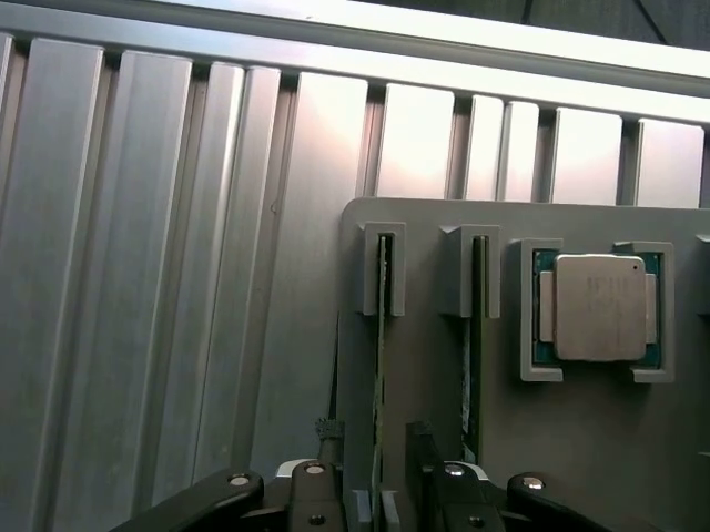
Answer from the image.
Straight-line distance, the grey holder @ (432, 388) to the ram @ (379, 334) (mm)? Reply in plain English.
Close to 44 millimeters.
Estimate, in the real 3D scene, the distance from pixel (90, 45) to the processor chip @ (598, 307). Give it in mm. Reply in plain English.
They're about 245 millimeters apart.
Distance of the processor chip @ (598, 307) from the lens (mm)? Reply in plain English.
The camera is 174 millimeters from the processor chip @ (598, 307).
How far away from the viewer does the grey holder @ (432, 388) sit (mm)? Reply in plain English.
Estimated at 183 millimeters.
Could you tell me how far apart pixel (175, 75) and pixel (213, 304) really are (mm)? Reply in plain English.
Estimated: 103 millimeters.
What's the camera's distance to the ram @ (379, 334) (mm)? Reply in plain English.
I'd estimate 157 millimeters.
Is pixel (660, 225) more distant from the camera than 91 millimeters?
Yes
Let me know the depth of pixel (514, 123). Give it in mm. Reply in plain English.
The camera is 200 millimeters from pixel (514, 123).
